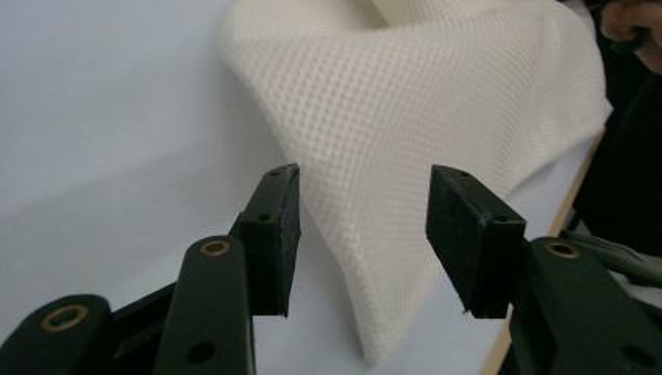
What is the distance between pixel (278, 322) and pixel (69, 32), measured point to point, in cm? Somewhere around 18.2 cm.
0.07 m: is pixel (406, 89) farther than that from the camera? Yes.
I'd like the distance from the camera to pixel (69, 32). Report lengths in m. The camera is 0.167 m from pixel (69, 32).
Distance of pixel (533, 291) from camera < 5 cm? No.
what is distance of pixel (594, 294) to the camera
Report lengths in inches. Close to 2.4 in.
